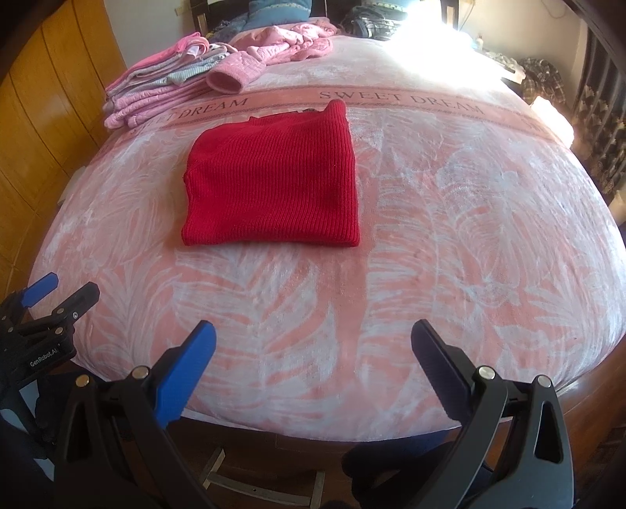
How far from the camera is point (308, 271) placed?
24.7cm

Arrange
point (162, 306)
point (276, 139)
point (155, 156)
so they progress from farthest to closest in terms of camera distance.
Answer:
point (155, 156) → point (276, 139) → point (162, 306)

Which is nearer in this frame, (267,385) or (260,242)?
(267,385)

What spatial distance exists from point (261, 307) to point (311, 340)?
6.0cm

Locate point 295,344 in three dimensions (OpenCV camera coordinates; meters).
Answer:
(-0.017, 0.081, 0.209)

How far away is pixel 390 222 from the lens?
26.9 centimetres

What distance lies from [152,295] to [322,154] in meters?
0.28

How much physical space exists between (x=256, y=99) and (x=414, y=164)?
40.1 cm

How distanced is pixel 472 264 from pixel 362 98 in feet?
1.34

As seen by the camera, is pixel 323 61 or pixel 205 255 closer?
pixel 205 255

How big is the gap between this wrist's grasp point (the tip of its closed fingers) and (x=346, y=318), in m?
0.10

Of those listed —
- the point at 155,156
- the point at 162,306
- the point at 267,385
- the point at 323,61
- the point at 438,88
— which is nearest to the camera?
the point at 267,385

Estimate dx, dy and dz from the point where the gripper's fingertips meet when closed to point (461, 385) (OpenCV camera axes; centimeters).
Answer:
(5.0, 0.8, -6.7)

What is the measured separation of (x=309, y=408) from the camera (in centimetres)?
18.0

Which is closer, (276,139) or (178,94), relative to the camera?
(276,139)

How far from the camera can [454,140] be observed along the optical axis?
345 millimetres

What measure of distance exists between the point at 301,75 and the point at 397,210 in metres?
0.54

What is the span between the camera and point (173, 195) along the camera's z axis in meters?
0.33

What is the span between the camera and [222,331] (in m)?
0.22

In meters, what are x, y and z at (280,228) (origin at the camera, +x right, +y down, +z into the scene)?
(-0.036, -0.029, 0.246)

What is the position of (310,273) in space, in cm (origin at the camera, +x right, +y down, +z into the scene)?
(-0.5, 1.8, 24.6)

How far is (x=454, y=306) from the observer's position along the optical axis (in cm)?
21.3

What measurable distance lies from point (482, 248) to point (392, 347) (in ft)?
0.55

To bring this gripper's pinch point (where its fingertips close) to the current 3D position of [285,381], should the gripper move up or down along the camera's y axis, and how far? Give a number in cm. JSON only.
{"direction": "down", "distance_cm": 7.5}

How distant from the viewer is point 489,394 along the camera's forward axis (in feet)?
0.17

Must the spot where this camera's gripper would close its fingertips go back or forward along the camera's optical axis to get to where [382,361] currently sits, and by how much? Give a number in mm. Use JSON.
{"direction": "forward", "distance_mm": 66}

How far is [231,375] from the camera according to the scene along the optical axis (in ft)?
0.64
